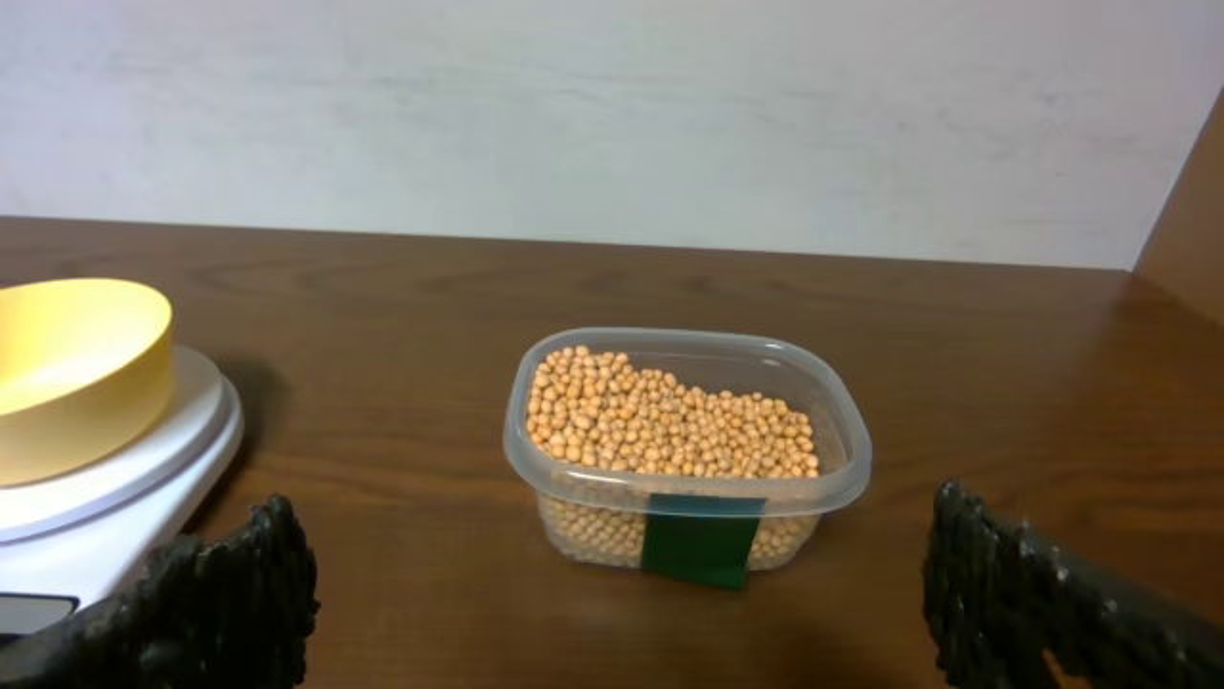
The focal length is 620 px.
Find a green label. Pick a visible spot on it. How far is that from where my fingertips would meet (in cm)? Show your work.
Where the fingertips would meet: pixel (604, 569), depth ≈ 9.5 cm
Green label: pixel (695, 548), depth ≈ 27.1 cm
Ahead = object depth - fingertip depth = 27.1 - 9.5 = 17.6 cm
Right of the fingertips ≈ 3.9 cm
Down from the fingertips ≈ 5.6 cm
Straight-line distance = √(ahead² + right² + down²) = √(17.6² + 3.9² + 5.6²) = 18.9 cm
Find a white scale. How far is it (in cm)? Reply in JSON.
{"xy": [87, 517], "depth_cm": 26.5}
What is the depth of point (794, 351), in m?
0.331
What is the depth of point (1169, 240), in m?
0.642
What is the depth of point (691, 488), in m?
0.240
